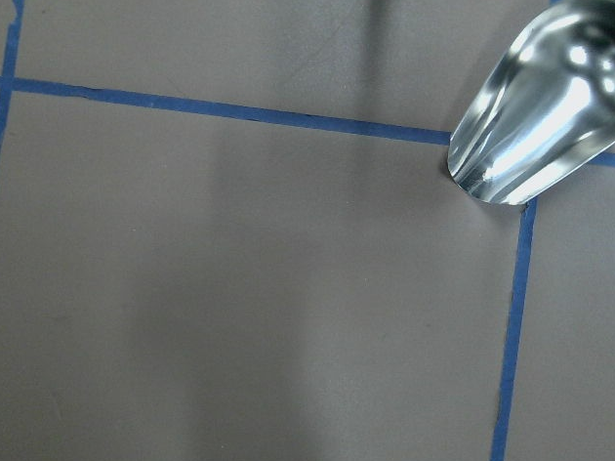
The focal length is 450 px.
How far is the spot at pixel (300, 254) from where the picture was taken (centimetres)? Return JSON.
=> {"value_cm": 33.7}
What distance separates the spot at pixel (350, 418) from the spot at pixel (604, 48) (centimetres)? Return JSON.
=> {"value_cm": 31.5}
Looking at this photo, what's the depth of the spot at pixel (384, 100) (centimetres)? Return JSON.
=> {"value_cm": 33.6}
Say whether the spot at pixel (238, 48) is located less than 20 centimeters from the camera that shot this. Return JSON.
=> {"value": false}
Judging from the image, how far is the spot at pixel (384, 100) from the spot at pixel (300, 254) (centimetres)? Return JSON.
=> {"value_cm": 13.1}
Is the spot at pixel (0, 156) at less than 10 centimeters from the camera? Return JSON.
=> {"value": false}
